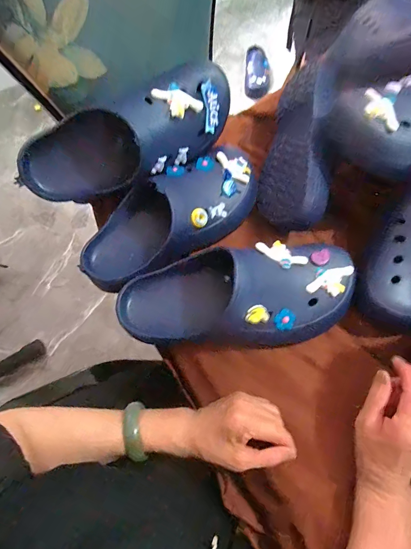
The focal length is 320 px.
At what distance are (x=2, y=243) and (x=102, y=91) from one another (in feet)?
2.937

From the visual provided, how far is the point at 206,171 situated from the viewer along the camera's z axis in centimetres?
45.0

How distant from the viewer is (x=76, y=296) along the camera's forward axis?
3.495 ft

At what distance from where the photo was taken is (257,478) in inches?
14.68

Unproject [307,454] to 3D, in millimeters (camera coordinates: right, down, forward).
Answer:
(117, 207, 365)

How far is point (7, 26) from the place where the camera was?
36.2 cm

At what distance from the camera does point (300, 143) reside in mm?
435

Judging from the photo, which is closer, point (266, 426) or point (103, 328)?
point (266, 426)

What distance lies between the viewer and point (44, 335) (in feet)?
3.365

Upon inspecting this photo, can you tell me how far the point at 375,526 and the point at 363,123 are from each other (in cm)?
42.8

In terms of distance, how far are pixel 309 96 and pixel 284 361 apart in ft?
1.218

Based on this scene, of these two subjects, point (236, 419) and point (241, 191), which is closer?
point (236, 419)

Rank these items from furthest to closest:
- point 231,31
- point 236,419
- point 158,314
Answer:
point 231,31 → point 158,314 → point 236,419

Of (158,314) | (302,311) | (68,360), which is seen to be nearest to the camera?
(302,311)

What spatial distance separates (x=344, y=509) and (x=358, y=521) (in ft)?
0.071

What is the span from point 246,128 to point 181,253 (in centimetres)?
29.0

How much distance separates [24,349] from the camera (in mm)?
975

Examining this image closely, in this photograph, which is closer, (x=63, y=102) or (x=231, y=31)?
(x=63, y=102)

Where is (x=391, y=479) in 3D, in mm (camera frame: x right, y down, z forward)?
(184, 202, 314)

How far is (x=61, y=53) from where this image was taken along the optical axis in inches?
16.14

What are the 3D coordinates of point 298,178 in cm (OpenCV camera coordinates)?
(12.3, -12.6, 41.9)

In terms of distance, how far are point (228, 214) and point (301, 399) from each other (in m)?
0.260

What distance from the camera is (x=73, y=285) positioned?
1.082 m
